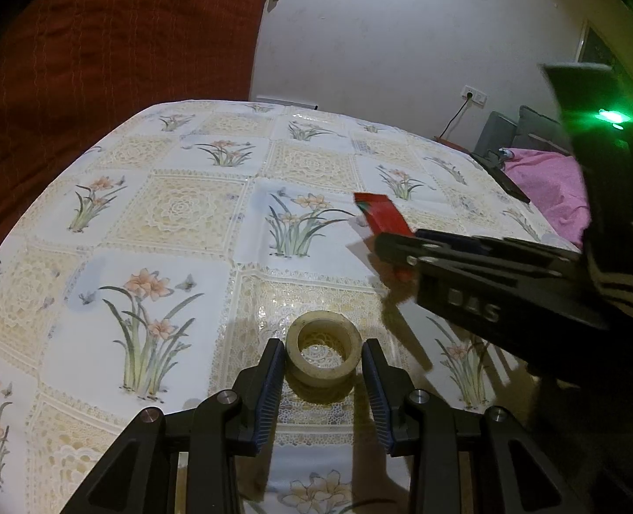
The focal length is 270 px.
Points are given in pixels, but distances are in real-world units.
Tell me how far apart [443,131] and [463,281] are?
73.69 inches

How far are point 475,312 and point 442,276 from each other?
17mm

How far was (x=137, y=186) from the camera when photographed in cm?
20.1

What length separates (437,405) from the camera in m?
0.069

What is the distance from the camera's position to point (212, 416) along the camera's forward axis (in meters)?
0.066

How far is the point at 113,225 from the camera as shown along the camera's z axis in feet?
0.538

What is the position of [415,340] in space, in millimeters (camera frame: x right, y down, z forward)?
(60, 50, 151)

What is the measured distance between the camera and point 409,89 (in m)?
1.396

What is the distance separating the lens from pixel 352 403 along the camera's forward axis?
117 millimetres

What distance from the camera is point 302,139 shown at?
32.2 centimetres

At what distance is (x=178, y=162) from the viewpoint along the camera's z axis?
237 mm

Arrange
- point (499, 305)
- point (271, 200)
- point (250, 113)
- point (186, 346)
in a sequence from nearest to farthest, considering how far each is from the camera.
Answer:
point (499, 305) → point (186, 346) → point (271, 200) → point (250, 113)

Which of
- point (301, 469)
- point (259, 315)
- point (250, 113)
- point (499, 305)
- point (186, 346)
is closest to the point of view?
point (499, 305)

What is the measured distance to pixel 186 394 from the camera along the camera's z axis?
103 mm

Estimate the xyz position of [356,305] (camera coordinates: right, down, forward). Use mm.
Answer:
(25, 29, 161)

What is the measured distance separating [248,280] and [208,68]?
3.670 feet

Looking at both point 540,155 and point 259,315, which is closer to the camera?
point 259,315

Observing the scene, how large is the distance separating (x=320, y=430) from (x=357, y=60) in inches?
70.35

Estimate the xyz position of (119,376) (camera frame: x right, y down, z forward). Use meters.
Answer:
(-0.099, 0.057, 0.098)

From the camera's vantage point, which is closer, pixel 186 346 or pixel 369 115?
pixel 186 346

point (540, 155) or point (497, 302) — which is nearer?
point (497, 302)

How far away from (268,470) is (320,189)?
219 millimetres

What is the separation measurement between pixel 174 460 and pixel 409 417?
7.8cm
